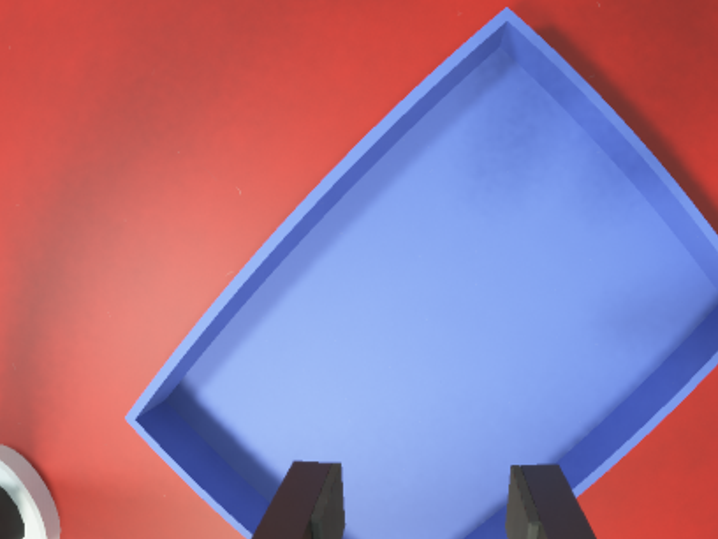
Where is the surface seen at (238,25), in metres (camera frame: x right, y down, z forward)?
(-0.065, -0.127, 0.240)

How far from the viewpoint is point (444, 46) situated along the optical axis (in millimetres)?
224

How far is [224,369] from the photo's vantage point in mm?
250

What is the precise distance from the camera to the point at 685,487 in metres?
0.22

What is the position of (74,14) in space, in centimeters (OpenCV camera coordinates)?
(-18.0, -16.0, 25.6)

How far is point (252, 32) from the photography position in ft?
0.78

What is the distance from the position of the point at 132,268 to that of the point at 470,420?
194 mm

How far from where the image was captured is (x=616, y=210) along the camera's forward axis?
0.21 meters

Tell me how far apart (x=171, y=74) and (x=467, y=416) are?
23.3 cm

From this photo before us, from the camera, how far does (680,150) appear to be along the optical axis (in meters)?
0.21

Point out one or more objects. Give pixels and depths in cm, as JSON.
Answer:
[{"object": "tray", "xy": [453, 324], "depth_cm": 22.9}]

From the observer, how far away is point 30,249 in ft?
0.89

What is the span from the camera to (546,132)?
21.6 centimetres
